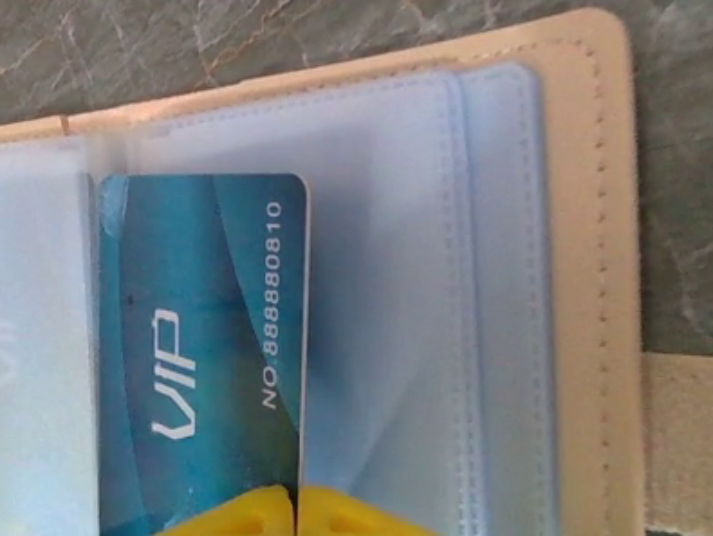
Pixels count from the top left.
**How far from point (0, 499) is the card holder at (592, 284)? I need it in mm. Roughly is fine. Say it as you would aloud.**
One hundred twenty-six millimetres

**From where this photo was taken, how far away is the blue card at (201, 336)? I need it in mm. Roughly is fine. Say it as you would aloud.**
Ninety-nine millimetres

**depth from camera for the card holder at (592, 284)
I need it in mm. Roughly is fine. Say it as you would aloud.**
Ninety-two millimetres

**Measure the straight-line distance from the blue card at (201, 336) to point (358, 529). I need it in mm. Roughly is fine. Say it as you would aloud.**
Thirty-five millimetres

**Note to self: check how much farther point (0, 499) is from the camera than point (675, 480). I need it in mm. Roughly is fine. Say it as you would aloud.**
Fifty-four millimetres

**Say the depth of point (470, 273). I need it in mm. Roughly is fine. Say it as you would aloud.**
Ninety-six millimetres

